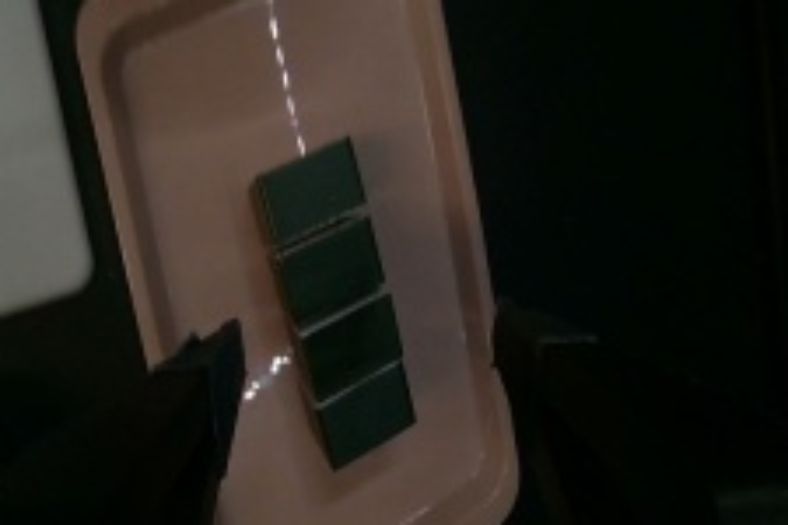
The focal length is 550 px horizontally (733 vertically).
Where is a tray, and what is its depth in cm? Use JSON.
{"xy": [211, 68], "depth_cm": 22.2}
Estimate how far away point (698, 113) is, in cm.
29.2
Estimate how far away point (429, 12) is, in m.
0.24
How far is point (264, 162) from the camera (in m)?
0.23
